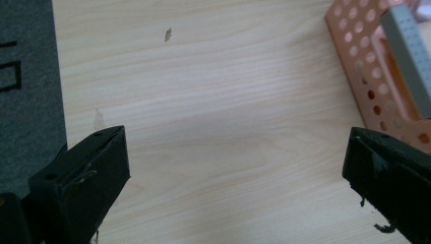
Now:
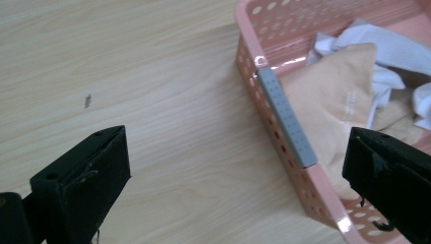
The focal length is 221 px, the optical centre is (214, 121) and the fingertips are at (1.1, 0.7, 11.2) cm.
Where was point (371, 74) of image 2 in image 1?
out of view
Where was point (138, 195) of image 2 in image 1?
[214, 137]
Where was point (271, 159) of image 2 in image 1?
[354, 122]
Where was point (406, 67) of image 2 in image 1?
out of view
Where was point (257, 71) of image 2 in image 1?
[387, 11]
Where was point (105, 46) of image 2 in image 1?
out of view
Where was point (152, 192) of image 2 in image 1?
[228, 136]
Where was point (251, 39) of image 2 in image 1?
out of view
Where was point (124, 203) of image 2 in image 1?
[198, 142]
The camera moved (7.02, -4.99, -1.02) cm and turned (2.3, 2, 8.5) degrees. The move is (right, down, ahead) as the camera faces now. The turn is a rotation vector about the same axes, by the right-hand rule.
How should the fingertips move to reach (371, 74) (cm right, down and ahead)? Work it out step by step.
Same point in image 1: out of view, so can't triangulate
Estimated depth: about 19.5 cm
Right of the camera: about 14.0 cm
Down from the camera: about -4.2 cm
From the fingertips = (right, down, depth) - fingertips = (14.0, -4.2, 19.5) - (1.1, 0.7, 11.2) = (12.9, -4.9, 8.3) cm
Between the fingers? no
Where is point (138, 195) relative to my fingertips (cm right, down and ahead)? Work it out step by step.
Same point in image 1: (214, 137)
Lens distortion: small
Corrected for the turn = (214, 137) rotated by (-2.3, -2, -8.5) degrees = (209, 146)
Shift in x = 209 - 138 = 71 px
Pixels from centre = 209 - 214 = -5 px
Depth = (focal length * move right - pixels from centre * move ahead) / shift = (221 * 7.02 - (-5) * (-1.02)) / 71 = (1551.42 - 5.1) / 71 = 1546.32 / 71 = 21.8 cm
Right of the camera = (x - centre x) * depth / focal length = (138 - 214) * 21.8 / 221 = -7.5 cm
Down from the camera = (y - centre y) * depth / focal length = (195 - 121) * 21.8 / 221 = 7.3 cm
From the fingertips = (right, down, depth) - fingertips = (-7.5, 7.3, 21.8) - (1.1, 0.7, 11.2) = (-8.6, 6.6, 10.6) cm
Between the fingers? no
